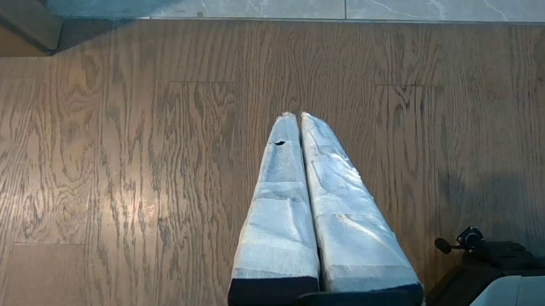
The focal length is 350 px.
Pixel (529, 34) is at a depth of 26.9 in.
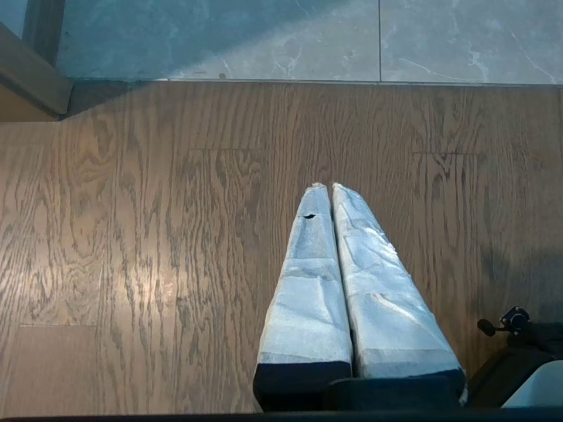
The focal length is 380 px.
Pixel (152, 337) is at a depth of 24.6 in.
